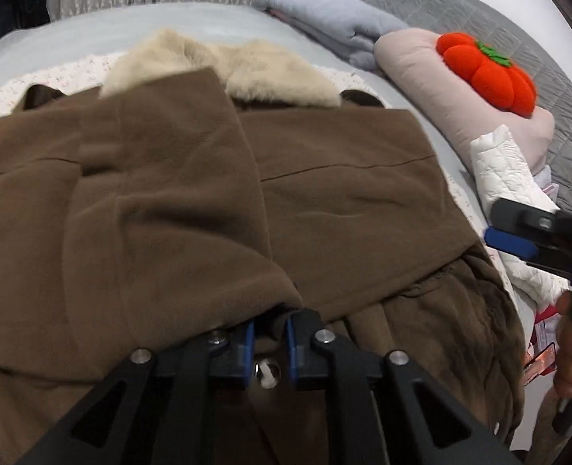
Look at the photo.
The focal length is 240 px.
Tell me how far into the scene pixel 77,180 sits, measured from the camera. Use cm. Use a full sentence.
From where the picture was taken, pixel 77,180 is about 10.4 cm away.

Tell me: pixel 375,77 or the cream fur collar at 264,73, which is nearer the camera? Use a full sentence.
Between pixel 375,77 and the cream fur collar at 264,73, the one closer to the camera is the cream fur collar at 264,73.

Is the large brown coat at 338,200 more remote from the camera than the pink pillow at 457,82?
No

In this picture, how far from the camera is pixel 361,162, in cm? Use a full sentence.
Pixel 361,162 sits 18.8 cm from the camera.

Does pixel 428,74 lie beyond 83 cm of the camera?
No

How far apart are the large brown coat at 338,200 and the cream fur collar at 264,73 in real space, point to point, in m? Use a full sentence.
A string stretched from the large brown coat at 338,200 to the cream fur collar at 264,73 would measure 0.154 m.

